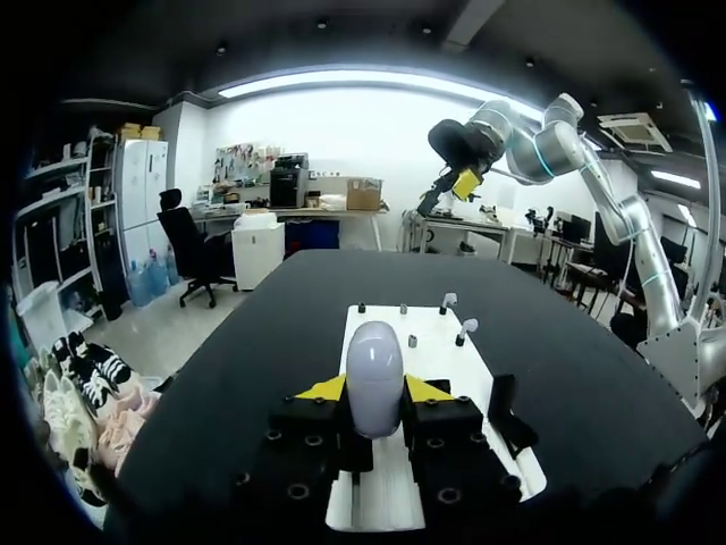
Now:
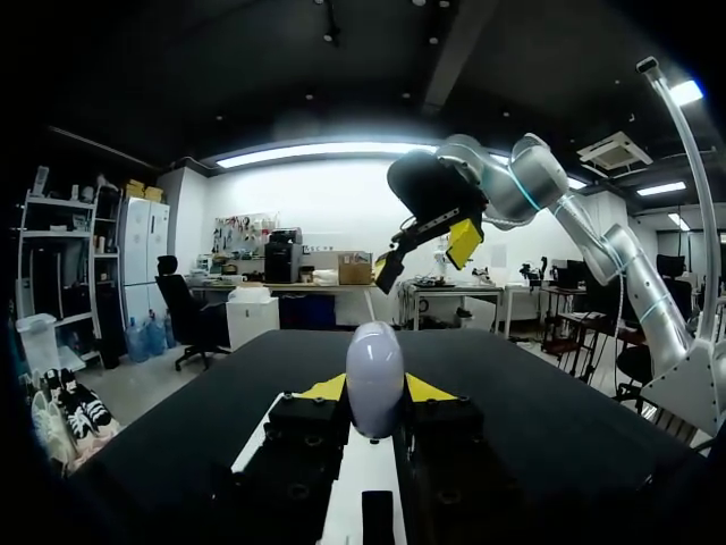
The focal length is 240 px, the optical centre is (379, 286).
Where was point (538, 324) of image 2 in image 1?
[536, 270]
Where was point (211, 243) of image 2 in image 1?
[212, 174]
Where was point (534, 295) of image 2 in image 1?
[537, 242]
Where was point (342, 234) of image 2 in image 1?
[349, 160]
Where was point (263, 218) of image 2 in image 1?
[268, 145]
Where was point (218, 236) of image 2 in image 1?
[219, 166]
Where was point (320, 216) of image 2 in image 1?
[328, 141]
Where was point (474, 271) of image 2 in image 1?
[482, 208]
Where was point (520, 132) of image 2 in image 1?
[541, 84]
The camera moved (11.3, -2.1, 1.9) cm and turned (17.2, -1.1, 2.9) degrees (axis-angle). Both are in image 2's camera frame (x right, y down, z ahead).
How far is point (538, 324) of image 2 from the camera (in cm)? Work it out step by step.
Same point in image 1: (536, 270)
Lens distortion: too large to triangulate
Depth by eye ≈ 314.2 cm
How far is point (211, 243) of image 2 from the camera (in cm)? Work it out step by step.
Same point in image 1: (212, 174)
Lens distortion: too large to triangulate
Depth by eye ≈ 303.6 cm
